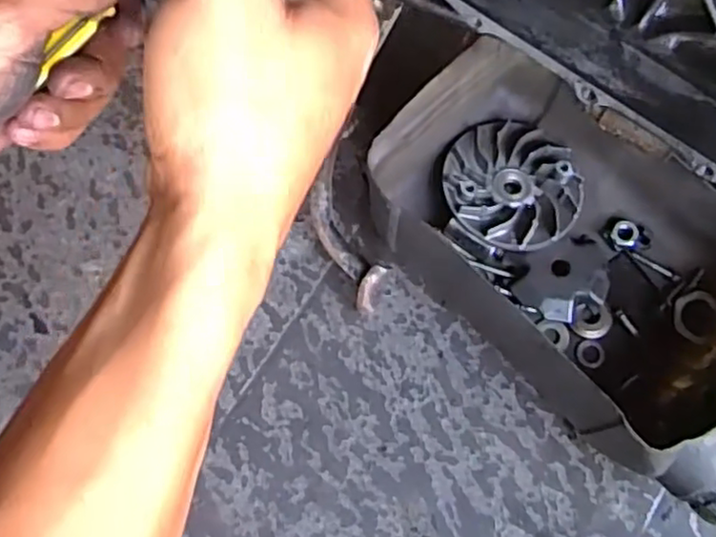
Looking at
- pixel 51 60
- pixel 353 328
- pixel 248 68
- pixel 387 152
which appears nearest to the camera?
pixel 248 68

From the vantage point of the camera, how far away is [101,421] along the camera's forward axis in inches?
8.19

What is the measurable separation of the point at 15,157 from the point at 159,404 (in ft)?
1.446

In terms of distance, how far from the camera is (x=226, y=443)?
495 millimetres

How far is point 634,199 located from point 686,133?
21.4 cm

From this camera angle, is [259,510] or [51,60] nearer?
[51,60]

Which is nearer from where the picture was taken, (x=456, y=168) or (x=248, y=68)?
(x=248, y=68)

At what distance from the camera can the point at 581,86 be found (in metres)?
0.332

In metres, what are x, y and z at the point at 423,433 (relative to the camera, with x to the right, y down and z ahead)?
(0.048, 0.121, 0.493)

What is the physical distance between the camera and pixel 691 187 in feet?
1.511

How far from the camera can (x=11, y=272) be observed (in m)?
0.540

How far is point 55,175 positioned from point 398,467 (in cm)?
35.6

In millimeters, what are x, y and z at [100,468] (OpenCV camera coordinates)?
(-76, 60, 204)

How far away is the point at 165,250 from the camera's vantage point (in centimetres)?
20.9

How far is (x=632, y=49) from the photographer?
33.1 cm

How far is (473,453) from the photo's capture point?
1.601 feet

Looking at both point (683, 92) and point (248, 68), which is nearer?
point (248, 68)

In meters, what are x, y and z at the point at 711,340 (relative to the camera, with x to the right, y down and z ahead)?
(0.262, 0.053, 0.490)

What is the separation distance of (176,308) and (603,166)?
1.375ft

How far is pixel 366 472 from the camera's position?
0.486 m

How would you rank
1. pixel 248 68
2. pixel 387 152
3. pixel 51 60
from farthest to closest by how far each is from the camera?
pixel 387 152, pixel 51 60, pixel 248 68

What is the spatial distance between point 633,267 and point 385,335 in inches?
7.83

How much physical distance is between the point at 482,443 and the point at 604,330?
12.6 centimetres
